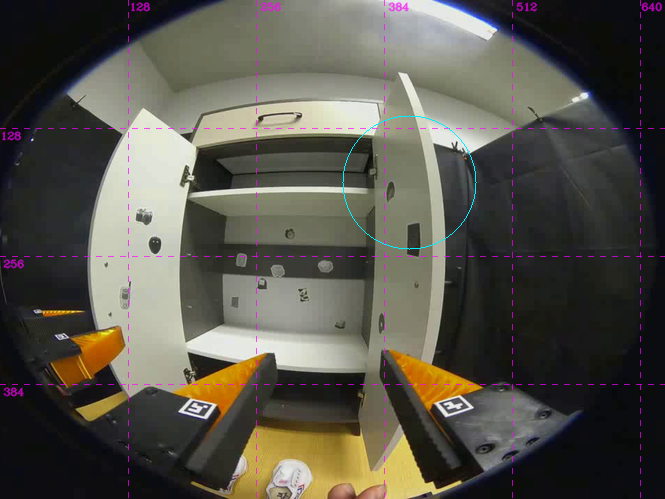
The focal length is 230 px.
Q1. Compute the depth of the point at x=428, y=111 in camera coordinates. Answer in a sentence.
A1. The depth is 112.6 centimetres.

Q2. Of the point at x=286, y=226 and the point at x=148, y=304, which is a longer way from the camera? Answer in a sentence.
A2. That's the point at x=286, y=226.

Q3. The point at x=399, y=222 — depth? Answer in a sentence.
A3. I'd estimate 30.4 centimetres.

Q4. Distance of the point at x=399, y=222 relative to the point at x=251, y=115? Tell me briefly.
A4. Roughly 48.6 centimetres in a straight line.

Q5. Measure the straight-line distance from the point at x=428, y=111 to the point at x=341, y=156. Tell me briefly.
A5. Estimated: 112.1 centimetres.

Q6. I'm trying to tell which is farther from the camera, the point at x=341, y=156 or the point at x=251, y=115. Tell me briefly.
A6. Farther: the point at x=341, y=156

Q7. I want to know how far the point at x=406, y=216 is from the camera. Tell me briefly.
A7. Depth: 27.4 centimetres.

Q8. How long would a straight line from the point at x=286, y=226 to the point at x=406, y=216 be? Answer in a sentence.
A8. I get 54.4 centimetres.

